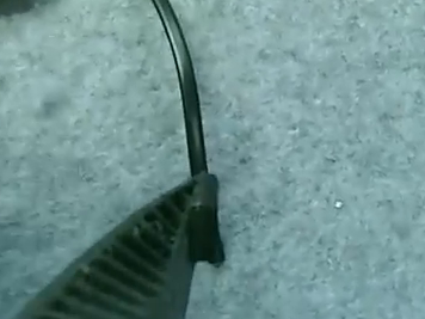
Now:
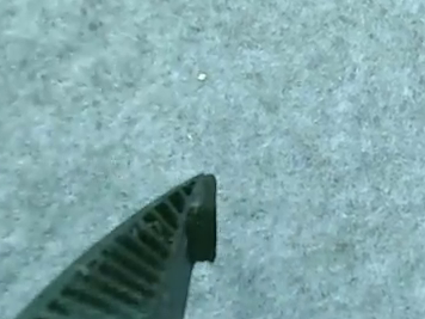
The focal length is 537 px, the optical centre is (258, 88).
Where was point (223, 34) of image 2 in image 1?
[355, 163]
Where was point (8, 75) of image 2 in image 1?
hidden
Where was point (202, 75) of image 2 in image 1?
[337, 202]
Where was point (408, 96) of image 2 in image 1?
out of view
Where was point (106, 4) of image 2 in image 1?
[254, 139]
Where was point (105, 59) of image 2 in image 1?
[253, 187]
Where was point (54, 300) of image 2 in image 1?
on the gripper
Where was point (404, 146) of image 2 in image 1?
out of view
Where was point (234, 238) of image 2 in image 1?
out of view
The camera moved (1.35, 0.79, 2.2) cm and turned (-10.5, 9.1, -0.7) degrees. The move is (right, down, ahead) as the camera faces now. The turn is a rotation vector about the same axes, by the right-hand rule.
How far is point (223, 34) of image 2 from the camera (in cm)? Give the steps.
Match in image 1: (355, 163)
Lens distortion: small
With the camera's turn undone = (355, 163) rotated by (10.5, -9.1, 0.7) degrees = (268, 64)
Shift in x = 268 - 223 = 45 px
Pixels from centre = 268 - 258 = 10 px
Depth = (focal length · move right - pixels from centre · move ahead) / shift = (537 · 1.35 - 10 · 2.2) / 45 = (724.95 - 22) / 45 = 702.95 / 45 = 15.6 cm
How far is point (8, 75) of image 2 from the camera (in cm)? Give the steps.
Match in image 1: hidden, so can't triangulate
Depth by eye ≈ 14.4 cm
